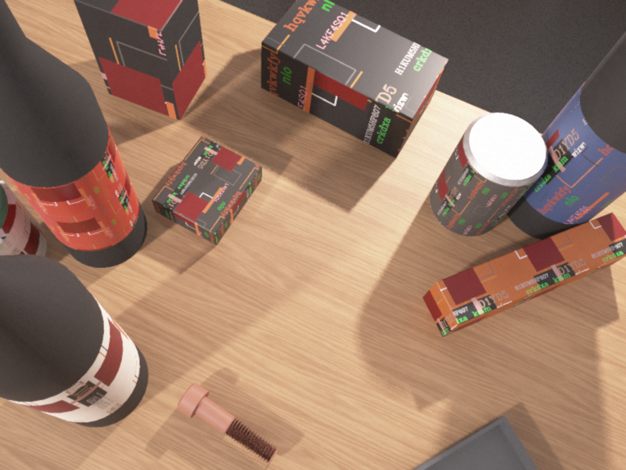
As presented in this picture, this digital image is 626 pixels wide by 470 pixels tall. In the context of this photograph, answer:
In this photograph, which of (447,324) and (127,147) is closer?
(447,324)

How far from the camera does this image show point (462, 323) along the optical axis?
1.559 ft

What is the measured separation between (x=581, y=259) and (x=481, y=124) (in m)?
0.16

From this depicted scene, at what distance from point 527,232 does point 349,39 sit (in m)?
0.27

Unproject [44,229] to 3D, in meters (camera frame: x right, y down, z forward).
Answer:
(-0.251, -0.005, 0.516)

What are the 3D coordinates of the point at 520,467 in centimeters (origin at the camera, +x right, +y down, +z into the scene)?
(17.5, 19.5, 46.4)

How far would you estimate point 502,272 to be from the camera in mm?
491

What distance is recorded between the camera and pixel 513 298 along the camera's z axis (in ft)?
1.58

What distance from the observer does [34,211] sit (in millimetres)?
522

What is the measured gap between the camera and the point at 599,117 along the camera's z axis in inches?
16.37

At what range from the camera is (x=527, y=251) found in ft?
1.65

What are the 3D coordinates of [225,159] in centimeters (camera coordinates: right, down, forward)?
(-8.4, -7.3, 53.4)

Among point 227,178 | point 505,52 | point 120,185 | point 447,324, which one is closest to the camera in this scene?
point 120,185

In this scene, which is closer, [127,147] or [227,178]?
[227,178]

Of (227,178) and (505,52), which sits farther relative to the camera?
(505,52)

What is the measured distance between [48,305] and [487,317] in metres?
0.38

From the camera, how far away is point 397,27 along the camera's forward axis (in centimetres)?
157.3

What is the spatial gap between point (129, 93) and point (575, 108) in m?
0.42

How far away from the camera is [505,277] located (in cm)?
48.9

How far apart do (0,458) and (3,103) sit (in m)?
0.29

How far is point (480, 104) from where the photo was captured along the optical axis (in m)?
1.48

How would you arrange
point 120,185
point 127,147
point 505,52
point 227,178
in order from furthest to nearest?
point 505,52, point 127,147, point 227,178, point 120,185

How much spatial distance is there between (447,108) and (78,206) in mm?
407
